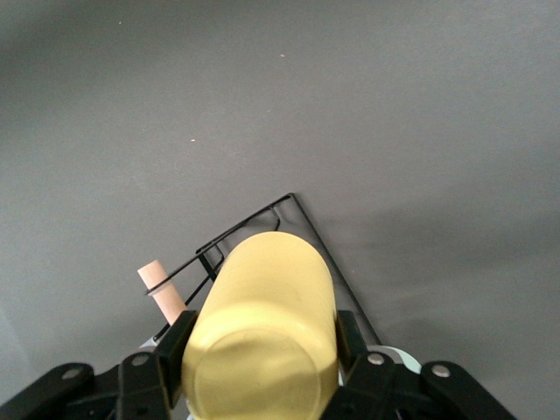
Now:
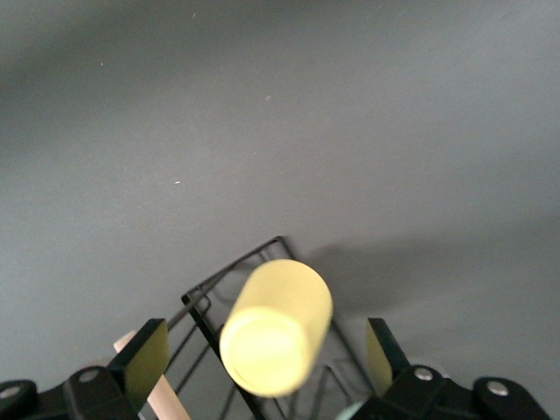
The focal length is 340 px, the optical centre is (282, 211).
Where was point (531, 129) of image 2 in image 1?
[544, 86]
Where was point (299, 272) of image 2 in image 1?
moved
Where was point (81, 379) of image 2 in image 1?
on the gripper
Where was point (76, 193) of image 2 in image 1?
[95, 151]
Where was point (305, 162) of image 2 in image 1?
[318, 120]
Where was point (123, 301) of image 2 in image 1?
[141, 256]
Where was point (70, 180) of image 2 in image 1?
[89, 139]
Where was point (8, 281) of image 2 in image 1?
[32, 236]
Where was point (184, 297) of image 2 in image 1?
[198, 251]
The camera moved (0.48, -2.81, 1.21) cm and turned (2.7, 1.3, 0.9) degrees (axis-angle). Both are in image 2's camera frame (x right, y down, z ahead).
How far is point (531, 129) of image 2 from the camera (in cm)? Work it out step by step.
In image 1: (544, 86)
Lens distortion: small
Without the rotation = (544, 86) rotated by (-2.7, -1.3, -0.9) degrees = (526, 102)
Disparity in y = 102 - 129 = -27 px
Pixels from centre = 102 - 211 = -109 px
Depth = (focal length * move down - pixels from centre * move ahead) / disparity = (340 * (-2.81) - (-109) * 1.21) / (-27) = (-955.4 - (-131.89)) / (-27) = -823.51 / (-27) = 30.5 cm
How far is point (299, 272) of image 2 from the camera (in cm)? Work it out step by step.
In image 1: it moved, so can't triangulate
Estimated depth ~ 27.0 cm
